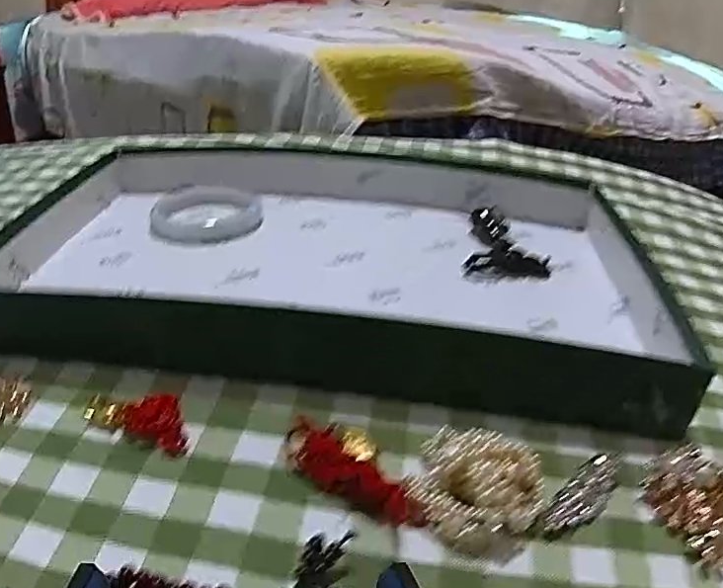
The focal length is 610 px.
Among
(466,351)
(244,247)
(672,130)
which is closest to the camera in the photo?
(466,351)

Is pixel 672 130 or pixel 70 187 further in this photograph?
pixel 672 130

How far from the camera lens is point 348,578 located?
0.520 feet

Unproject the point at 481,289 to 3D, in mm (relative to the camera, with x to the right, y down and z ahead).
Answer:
(62, -4, 311)

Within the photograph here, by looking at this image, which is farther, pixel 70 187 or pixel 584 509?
pixel 70 187

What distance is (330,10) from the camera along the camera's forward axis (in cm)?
177.4

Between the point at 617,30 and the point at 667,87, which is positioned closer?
the point at 667,87

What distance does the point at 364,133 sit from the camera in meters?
0.698

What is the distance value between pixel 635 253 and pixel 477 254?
0.088 m

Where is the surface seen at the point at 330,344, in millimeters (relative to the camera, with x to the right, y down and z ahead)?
(-11, 18, 219)

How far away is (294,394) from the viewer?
0.753 feet

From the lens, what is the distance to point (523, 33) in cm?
147.3

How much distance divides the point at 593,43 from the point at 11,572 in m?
1.769

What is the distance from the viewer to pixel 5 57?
2.043 metres

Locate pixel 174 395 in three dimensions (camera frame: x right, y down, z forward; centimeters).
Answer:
(-6.6, 3.5, 20.5)

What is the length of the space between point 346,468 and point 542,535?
0.068m

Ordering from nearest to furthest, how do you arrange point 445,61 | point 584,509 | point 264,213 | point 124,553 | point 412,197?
point 124,553 → point 584,509 → point 264,213 → point 412,197 → point 445,61

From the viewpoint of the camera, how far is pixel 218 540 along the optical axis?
0.544ft

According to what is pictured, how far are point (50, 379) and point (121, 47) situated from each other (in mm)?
1140

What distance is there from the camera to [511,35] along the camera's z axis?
4.318 ft

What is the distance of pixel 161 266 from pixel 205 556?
0.623 feet

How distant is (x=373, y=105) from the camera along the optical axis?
69.3 centimetres

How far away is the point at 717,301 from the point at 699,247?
3.45 inches
